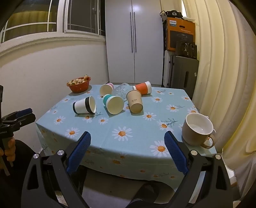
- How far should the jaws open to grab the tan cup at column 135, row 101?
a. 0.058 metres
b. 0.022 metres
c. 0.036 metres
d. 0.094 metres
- a
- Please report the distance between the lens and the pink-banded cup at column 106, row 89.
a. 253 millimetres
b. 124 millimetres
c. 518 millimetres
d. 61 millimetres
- c
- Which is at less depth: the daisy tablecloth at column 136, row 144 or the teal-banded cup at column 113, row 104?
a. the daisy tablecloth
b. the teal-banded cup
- a
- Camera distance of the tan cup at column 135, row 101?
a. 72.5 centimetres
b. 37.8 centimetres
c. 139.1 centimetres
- b
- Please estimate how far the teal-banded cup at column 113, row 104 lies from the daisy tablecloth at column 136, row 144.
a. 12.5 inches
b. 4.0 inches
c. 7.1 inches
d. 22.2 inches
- c
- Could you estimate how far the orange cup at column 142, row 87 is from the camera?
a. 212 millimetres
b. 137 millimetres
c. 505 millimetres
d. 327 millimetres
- c
